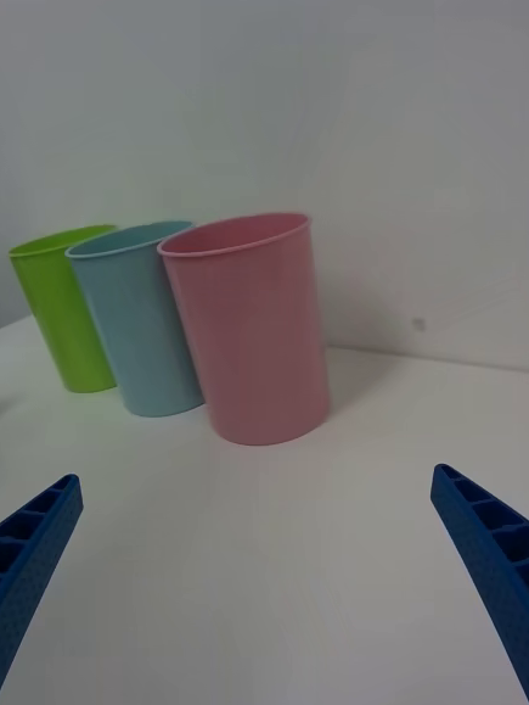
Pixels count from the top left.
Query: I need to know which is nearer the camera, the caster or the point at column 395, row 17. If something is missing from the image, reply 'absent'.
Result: absent
Query: At which pixel can you see a light blue bin, and how far away, in inches? If something is missing from the image, reply 'absent'.
Result: column 138, row 318, 21.3 inches
Query: Between the point at column 356, row 615 and the lime green bin located at column 63, row 306, how far is it? If something is missing from the image, reply 'absent'.
Result: 20.5 inches
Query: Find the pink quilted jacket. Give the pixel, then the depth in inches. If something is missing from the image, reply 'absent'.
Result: absent
